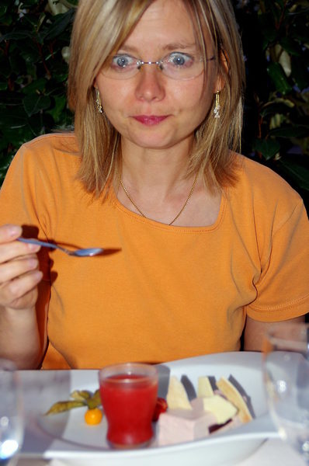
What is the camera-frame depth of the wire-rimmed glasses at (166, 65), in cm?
121.7
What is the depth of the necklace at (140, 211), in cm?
128.3
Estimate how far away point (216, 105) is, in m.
1.248
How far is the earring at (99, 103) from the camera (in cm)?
126.2
